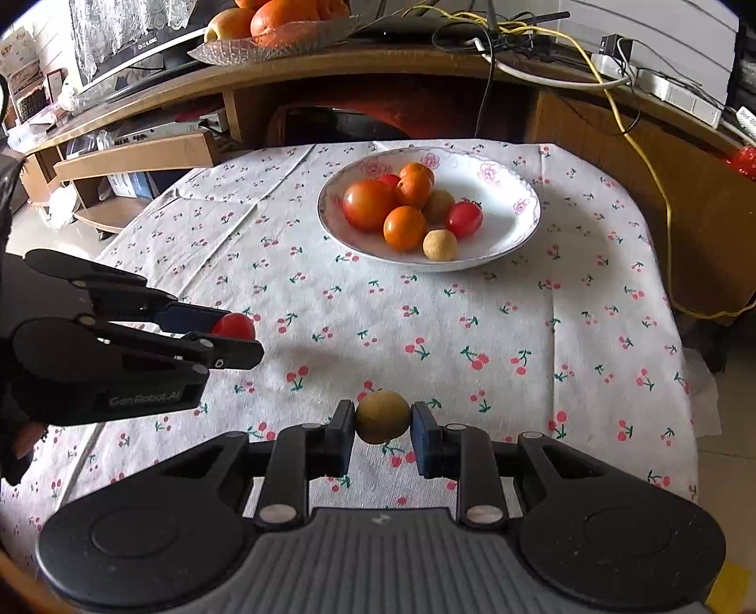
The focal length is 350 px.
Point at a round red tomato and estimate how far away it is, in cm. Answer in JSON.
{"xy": [466, 216], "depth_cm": 25.2}
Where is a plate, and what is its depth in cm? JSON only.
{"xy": [510, 203], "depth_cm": 27.6}
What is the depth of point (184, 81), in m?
0.360
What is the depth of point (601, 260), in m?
0.249
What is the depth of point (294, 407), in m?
0.196
